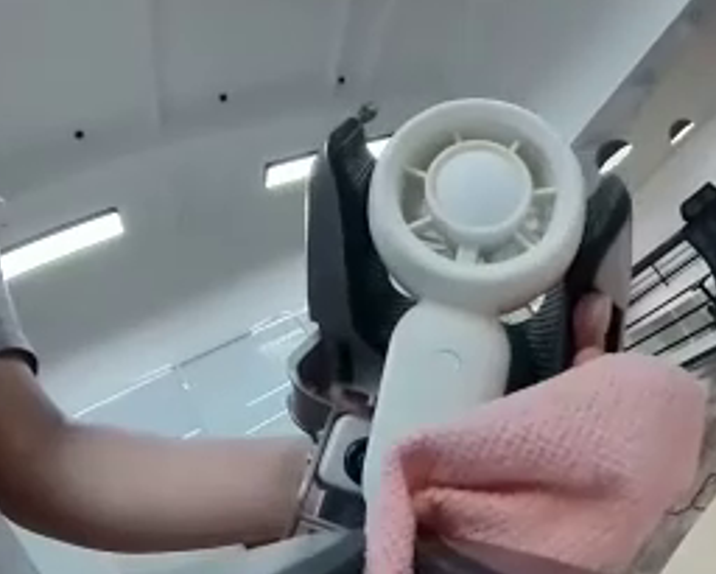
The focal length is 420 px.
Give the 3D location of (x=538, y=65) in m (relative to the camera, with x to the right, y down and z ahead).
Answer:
(1.521, -1.954, 3.276)

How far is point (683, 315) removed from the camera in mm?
3228

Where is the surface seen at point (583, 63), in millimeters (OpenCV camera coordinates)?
(1781, -1864, 2963)

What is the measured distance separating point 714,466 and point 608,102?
2815mm

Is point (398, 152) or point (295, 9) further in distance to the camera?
point (295, 9)

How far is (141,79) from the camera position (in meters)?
2.716

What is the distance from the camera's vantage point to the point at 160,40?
2574 millimetres

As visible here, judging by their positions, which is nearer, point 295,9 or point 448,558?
point 448,558

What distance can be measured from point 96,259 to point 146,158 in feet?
3.485

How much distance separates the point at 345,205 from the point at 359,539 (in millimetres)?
104

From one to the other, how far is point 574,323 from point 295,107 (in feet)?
12.464

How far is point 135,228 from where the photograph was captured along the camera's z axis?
3.613 meters

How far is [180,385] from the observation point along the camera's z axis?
133.02 inches

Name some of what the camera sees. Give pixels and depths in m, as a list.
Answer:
- cloth (541, 471): 0.096 m

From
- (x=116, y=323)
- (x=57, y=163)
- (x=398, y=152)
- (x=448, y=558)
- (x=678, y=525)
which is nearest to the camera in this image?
(x=448, y=558)

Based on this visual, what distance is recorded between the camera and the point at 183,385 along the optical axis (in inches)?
133.22

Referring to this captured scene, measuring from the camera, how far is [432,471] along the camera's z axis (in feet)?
0.328

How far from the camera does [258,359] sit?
356.1 cm
